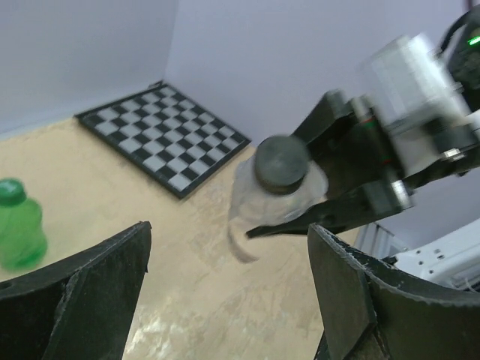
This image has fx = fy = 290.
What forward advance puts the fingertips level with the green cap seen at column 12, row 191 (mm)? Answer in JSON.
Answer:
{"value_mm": 134}
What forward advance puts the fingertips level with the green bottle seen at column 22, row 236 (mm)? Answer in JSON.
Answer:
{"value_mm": 114}
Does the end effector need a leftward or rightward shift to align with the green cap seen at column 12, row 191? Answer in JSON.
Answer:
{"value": "left"}
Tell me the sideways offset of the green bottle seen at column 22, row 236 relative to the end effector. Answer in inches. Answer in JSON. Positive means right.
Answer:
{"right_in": -10.7}
